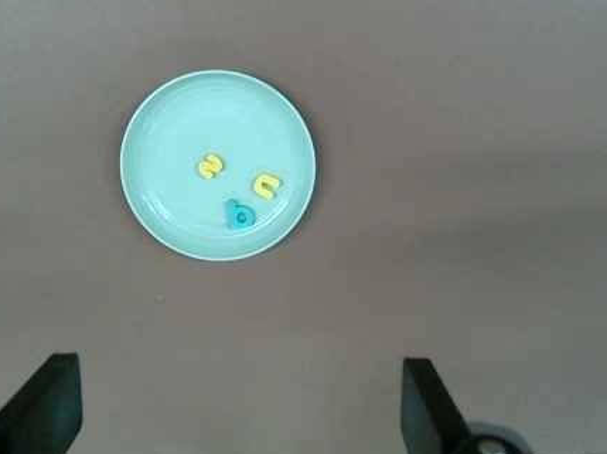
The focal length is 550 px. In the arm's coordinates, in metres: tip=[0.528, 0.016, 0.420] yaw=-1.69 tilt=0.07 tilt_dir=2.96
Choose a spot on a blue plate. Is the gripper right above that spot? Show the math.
Blue plate: at (204, 204)
Where the gripper would land: (269, 154)
Gap right in the picture ≈ -0.070 m
Gap up in the picture ≈ -0.054 m
Picture right, in the arm's axes = (cos(yaw), sin(yaw)) = (cos(-1.69), sin(-1.69)) = (-0.119, -0.993)
Picture up, in the arm's axes = (-sin(yaw), cos(yaw)) = (0.993, -0.119)
Move = gap right × picture right + gap up × picture up = -0.070 × (-0.119, -0.993) + (-0.054) × (0.993, -0.119) = (-0.045, 0.076) m
New position = tip + move = (0.528, 0.016) + (-0.045, 0.076) = (0.483, 0.092) m
Distance to move = √((-0.045)² + 0.076²) = 0.088 m
Lined up (within 0.02 m)? 0.088 ≥ 0.02, so no
